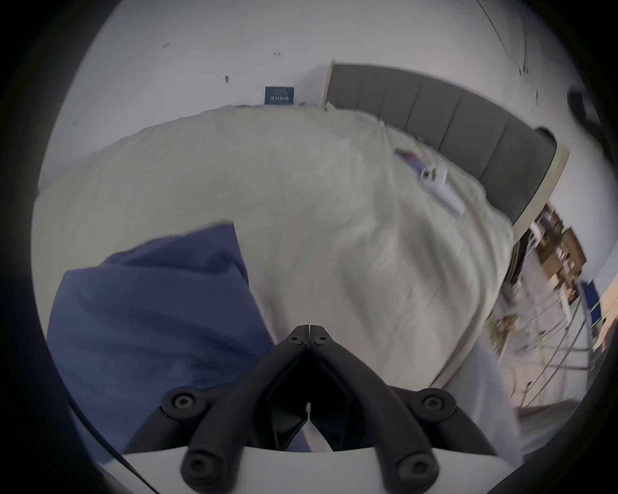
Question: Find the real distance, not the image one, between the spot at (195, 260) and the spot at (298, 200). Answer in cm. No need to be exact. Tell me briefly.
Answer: ~14 cm

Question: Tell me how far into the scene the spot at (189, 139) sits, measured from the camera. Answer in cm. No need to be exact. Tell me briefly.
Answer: 33 cm from the camera.

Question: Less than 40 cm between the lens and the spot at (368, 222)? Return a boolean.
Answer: True

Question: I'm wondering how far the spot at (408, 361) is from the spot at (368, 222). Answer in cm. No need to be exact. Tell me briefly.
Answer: approx 17 cm

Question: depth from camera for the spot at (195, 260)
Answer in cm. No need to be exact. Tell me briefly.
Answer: Approximately 14 cm.

